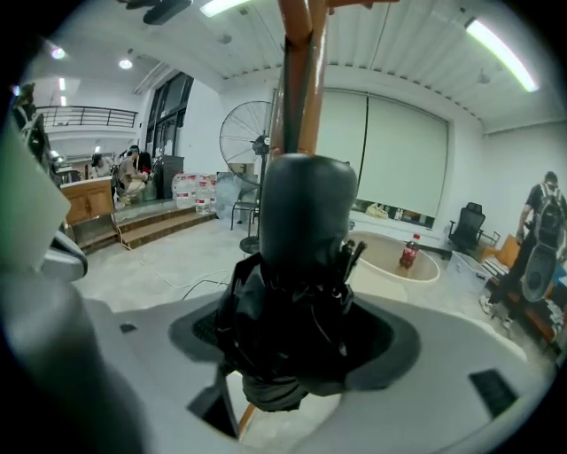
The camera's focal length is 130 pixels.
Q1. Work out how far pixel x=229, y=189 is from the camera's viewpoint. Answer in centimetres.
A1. 196.3 centimetres.

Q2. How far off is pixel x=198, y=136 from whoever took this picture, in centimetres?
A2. 247.1 centimetres.

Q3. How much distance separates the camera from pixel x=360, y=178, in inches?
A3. 81.9 inches.

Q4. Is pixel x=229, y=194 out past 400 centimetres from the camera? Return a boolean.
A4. False

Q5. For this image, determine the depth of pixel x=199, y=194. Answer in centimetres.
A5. 197.5 centimetres.

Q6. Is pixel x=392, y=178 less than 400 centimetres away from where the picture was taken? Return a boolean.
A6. True

